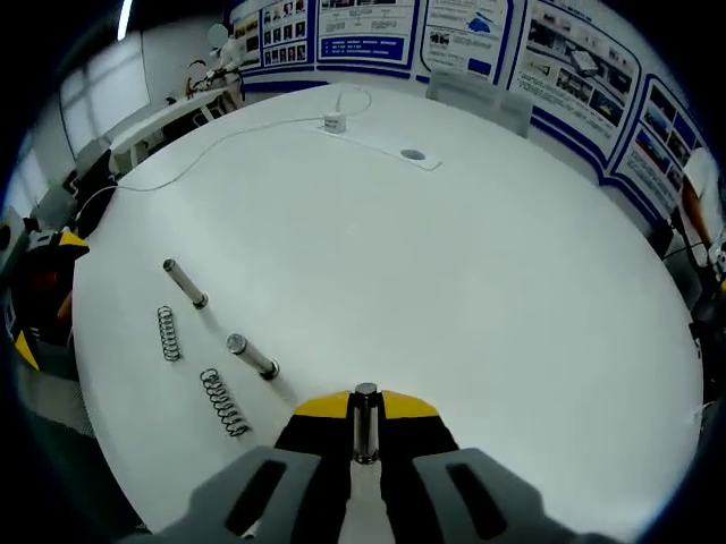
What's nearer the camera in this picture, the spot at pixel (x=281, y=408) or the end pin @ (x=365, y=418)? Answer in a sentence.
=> The end pin @ (x=365, y=418) is closer to the camera.
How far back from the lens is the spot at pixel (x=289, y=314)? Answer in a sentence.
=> I'd say 18.3 centimeters.
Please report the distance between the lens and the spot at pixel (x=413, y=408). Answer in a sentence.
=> The depth is 8.4 centimeters.
